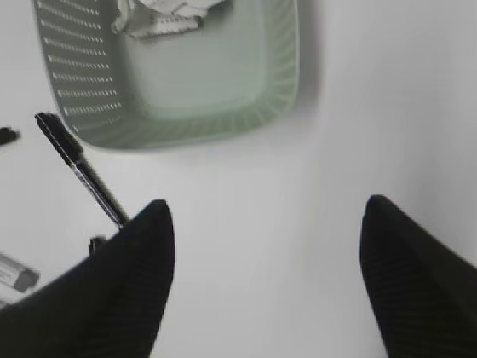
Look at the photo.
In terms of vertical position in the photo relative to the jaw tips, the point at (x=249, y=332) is further down.
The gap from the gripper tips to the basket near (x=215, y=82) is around 0.232 meters.
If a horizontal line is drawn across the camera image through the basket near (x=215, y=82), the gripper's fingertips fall below it.
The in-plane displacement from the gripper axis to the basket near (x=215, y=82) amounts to 0.040 meters left and 0.022 meters down.
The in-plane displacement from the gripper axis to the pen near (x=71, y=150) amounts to 0.153 meters left and 0.070 meters down.
